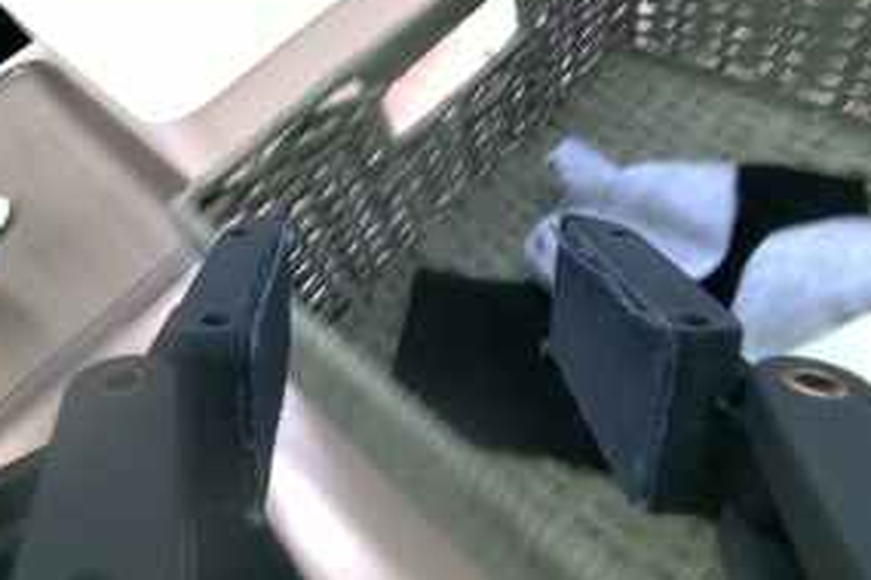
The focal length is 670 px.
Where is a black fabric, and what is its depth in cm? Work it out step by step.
Pixel: (476, 366)
Edges: (490, 447), (519, 284)
Span in pixels = √((519 − 490)² + (447 − 284)²) = 166 px
True span ≈ 7.0 cm
Depth = focal length × true span ÷ span in pixels = 670 × 7.0 ÷ 166 = 28.3 cm
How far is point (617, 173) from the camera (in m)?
0.271
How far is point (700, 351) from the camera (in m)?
0.069
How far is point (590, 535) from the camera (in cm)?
22.5
